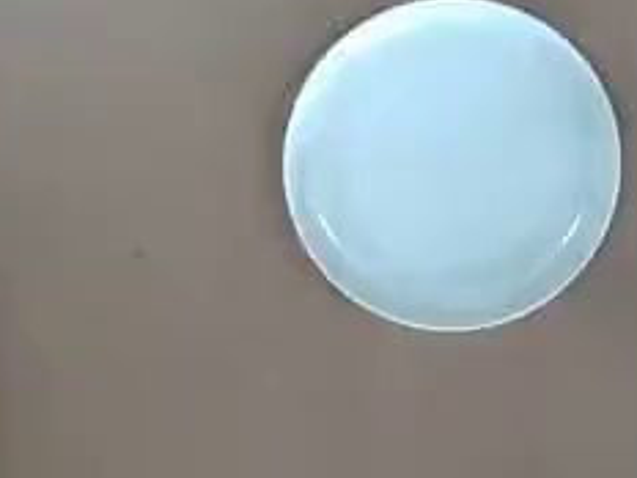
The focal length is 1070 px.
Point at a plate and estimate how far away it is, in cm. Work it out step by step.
Position in the image: (454, 144)
Opposite edges: (284, 164), (619, 164)
Span in pixels = 619 − 284 = 335 px
Actual span ≈ 18.4 cm
Distance = focal length × actual span ÷ span in pixels = 1070 × 18.4 ÷ 335 = 58.8 cm
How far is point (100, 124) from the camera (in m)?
0.594
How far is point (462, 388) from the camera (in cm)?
63.1
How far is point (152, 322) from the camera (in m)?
0.619
